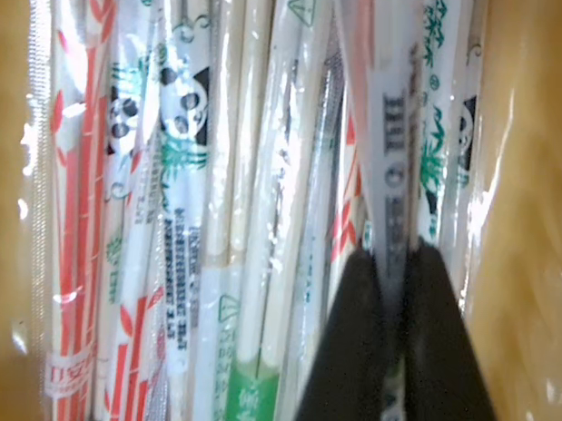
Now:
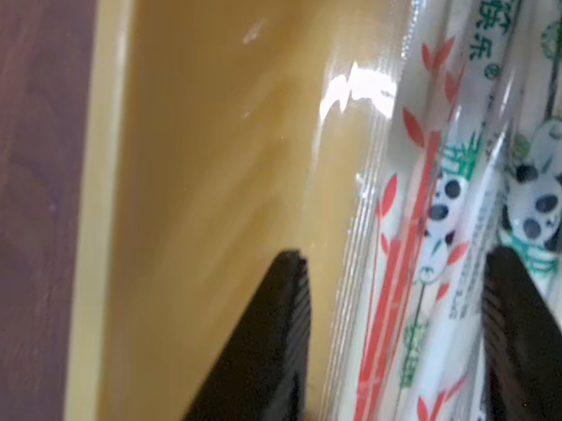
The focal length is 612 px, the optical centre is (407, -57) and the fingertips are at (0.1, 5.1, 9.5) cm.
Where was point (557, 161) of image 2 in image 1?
[192, 62]
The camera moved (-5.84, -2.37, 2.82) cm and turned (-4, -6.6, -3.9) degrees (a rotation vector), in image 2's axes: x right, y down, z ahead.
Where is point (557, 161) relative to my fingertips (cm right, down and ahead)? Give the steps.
Match in image 1: (192, 62)
Lens distortion: small
With the camera's turn undone = (192, 62) rotated by (4, 6.6, 3.9) degrees = (264, 3)
Disparity in x = 264 − 557 = -293 px
Pixels from centre = 264 − 407 = -143 px
Depth = (focal length × move right − pixels from centre × move ahead) / disparity = (612 × (-5.84) − (-143) × 2.82) / (-293) = (-3574.08 − (-403.26)) / (-293) = -3170.82 / (-293) = 10.8 cm
Right of the camera ≈ 2.6 cm
Down from the camera ≈ 3.6 cm
From the fingertips = (right, down, depth) − fingertips = (2.6, 3.6, 10.8) − (0.1, 5.1, 9.5) = (2.5, -1.5, 1.3) cm
Between the fingers? no
